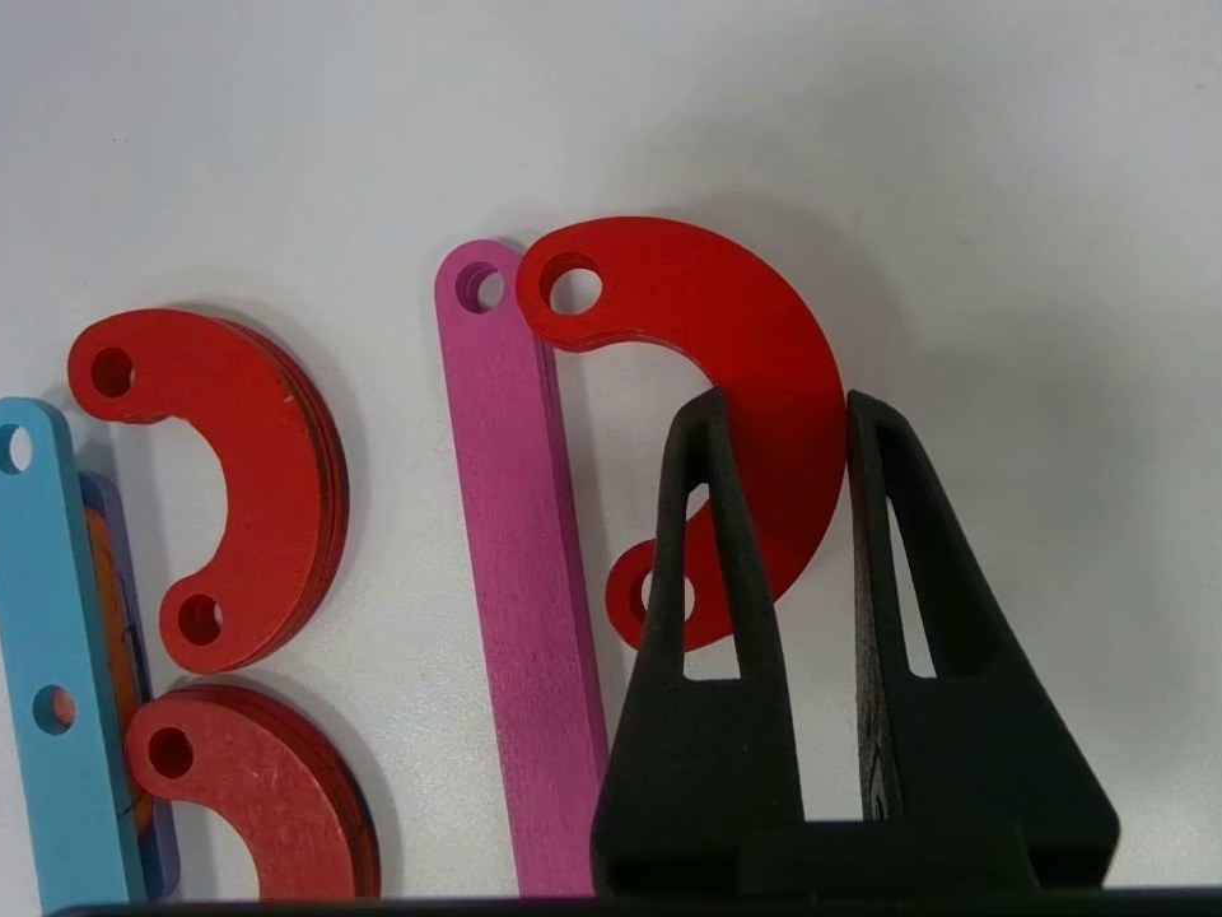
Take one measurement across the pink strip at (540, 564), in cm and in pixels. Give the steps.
Actual size ≈ 1.9 cm
Endpoints: (473, 575), (581, 559)
Size in pixels = sqrt((581 - 473)^2 + (575 - 559)^2) = 109 px
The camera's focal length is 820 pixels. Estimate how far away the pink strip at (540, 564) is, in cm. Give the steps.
Depth = focal length * actual size / size in pixels = 820 * 1.9 / 109 = 14.3 cm
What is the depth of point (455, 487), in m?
0.151
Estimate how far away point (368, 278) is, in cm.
15.4
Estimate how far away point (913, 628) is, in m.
0.136
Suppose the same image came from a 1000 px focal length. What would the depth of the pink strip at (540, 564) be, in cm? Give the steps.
Depth = focal length * actual size / size in pixels = 1000 * 1.9 / 109 = 17.4 cm
